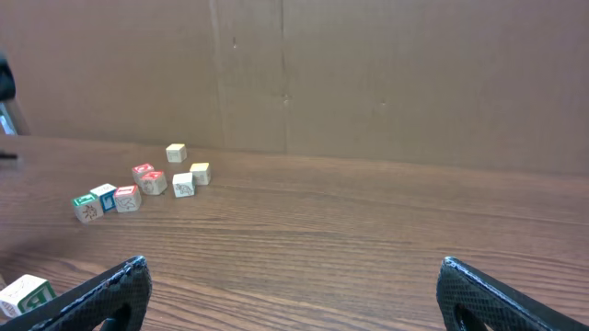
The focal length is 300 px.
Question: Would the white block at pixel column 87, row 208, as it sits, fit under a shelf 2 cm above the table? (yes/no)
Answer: No.

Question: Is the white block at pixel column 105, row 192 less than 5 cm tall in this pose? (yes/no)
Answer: Yes.

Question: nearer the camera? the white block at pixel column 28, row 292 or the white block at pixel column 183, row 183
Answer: The white block at pixel column 28, row 292.

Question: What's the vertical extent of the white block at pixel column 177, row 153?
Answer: 3.2 cm.

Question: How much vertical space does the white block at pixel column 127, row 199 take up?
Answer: 3.2 cm.

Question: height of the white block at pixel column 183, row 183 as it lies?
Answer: 3.1 cm.

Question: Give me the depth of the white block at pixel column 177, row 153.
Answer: 61.1 cm.

